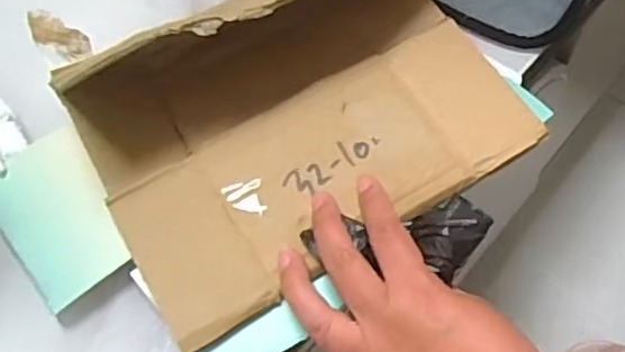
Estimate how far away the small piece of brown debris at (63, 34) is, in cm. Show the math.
Opposite edges: (26, 16), (91, 53)
Real span ≈ 4.6 cm
Span in the image = sqrt((91 - 26)^2 + (53 - 16)^2) = 75 px
Focal length ≈ 660 px
Depth = focal length * real span / span in the image = 660 * 4.6 / 75 = 40.5 cm
